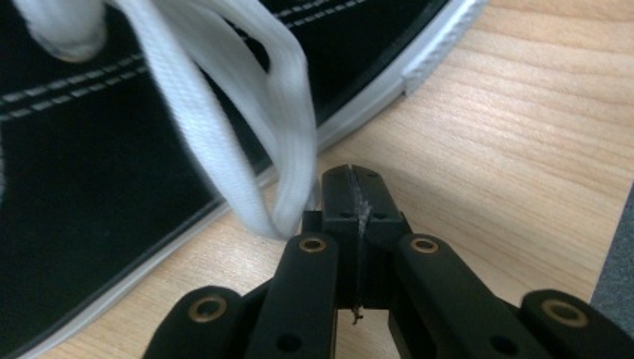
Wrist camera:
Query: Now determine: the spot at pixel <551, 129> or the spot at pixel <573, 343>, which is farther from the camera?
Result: The spot at pixel <551, 129>.
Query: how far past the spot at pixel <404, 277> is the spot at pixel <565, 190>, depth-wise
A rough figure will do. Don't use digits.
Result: Fifty millimetres.
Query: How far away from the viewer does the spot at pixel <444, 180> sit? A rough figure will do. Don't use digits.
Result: One hundred nineteen millimetres.
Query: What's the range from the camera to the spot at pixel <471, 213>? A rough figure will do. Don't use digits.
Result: One hundred eighteen millimetres.
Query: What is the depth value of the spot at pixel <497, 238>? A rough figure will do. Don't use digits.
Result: One hundred eighteen millimetres.
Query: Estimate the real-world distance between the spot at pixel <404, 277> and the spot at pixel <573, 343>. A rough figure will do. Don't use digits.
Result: Twenty-nine millimetres.
